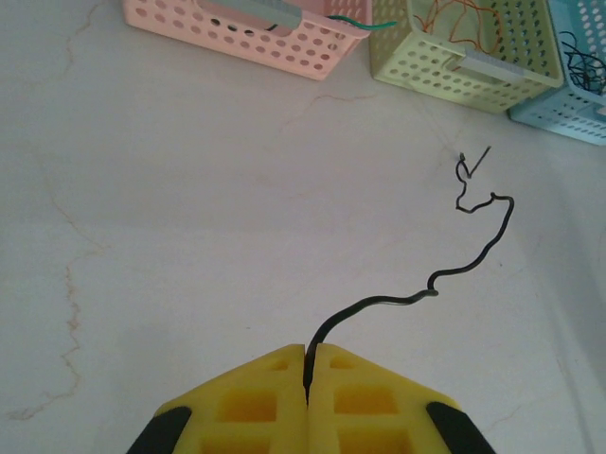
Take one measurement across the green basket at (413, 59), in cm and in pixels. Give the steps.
Physical size ~ 21.6 cm
Opposite edges: (371, 56), (558, 56)
Size in the image = 558 - 371 = 187 px
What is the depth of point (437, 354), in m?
0.35
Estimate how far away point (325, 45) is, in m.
0.33
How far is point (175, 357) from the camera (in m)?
0.27
